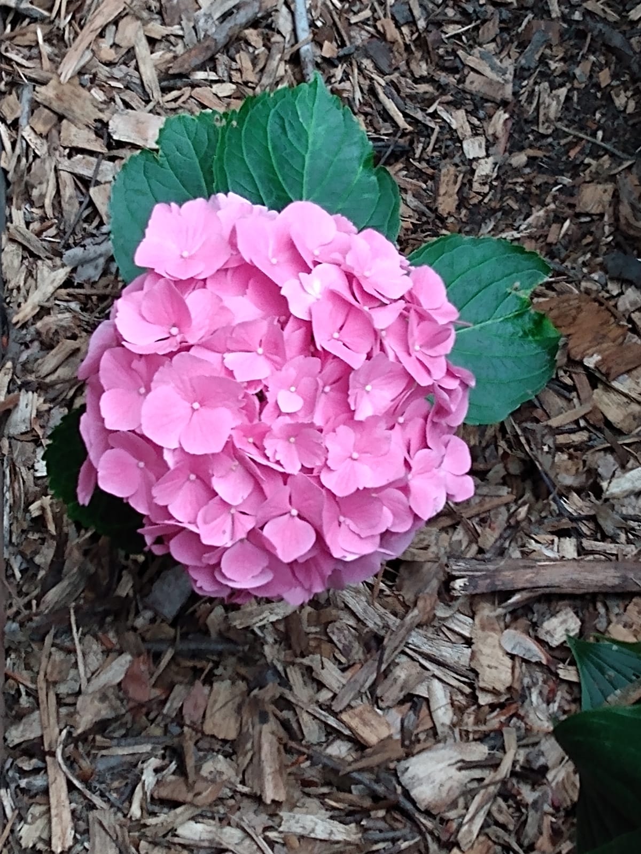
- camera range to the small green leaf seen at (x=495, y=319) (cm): 55.2
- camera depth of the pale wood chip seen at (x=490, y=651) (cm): 63.1
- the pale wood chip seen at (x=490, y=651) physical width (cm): 1.6
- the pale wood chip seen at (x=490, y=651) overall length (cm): 4.8
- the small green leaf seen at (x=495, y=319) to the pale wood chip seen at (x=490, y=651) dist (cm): 18.2
